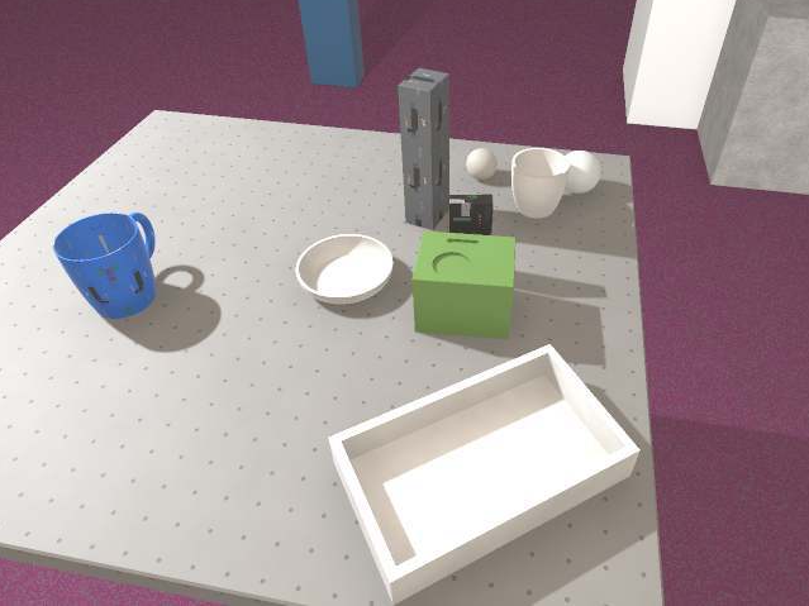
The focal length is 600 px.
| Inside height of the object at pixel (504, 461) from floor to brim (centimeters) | 3.2 cm |
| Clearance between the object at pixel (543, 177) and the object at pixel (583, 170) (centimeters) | 1.1 cm |
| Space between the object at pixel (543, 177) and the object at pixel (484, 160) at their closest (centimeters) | 4.5 cm |
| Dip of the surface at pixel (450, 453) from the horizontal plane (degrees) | 0 degrees |
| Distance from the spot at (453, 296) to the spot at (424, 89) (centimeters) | 22.3 cm |
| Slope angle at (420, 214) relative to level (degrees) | 90 degrees |
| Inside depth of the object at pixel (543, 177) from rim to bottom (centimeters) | 5.9 cm |
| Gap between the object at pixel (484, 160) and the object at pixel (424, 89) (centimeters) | 6.8 cm |
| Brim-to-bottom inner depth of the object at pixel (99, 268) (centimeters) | 8.2 cm |
